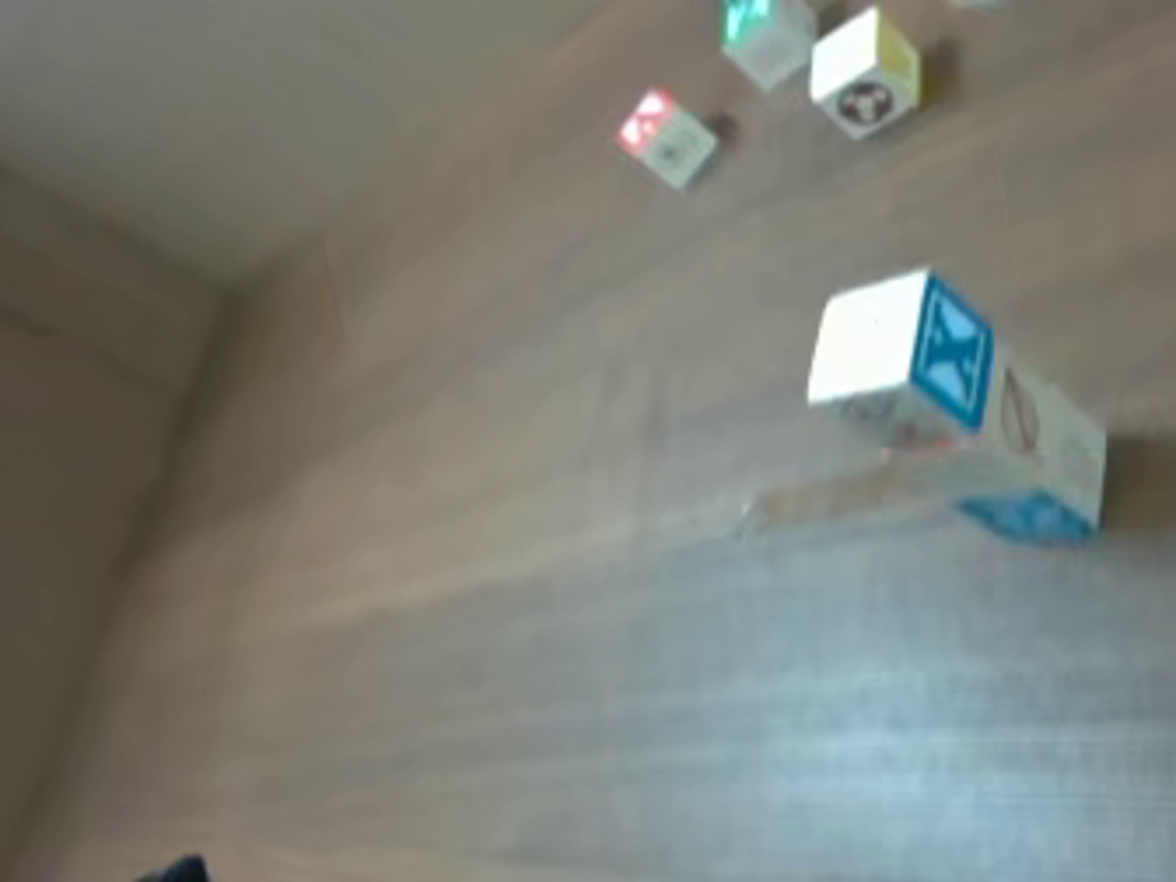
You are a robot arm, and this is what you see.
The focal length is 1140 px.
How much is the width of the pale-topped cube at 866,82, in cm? 4.0 cm
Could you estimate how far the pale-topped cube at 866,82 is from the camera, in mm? 419 mm
